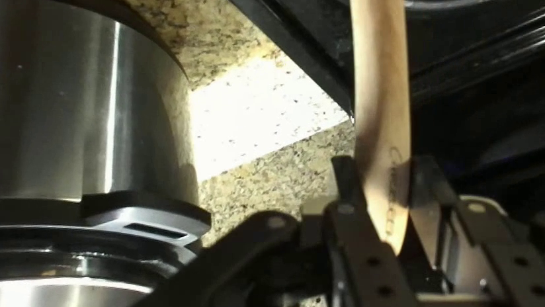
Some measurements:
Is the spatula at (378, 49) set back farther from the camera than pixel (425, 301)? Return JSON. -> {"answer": true}
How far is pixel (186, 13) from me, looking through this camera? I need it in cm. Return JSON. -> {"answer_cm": 39.1}
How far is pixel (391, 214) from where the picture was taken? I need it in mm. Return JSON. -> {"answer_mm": 164}
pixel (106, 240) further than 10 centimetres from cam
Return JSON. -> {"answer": true}
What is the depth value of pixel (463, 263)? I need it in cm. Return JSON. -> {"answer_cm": 11.4}
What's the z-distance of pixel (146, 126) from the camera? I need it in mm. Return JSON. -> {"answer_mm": 321}
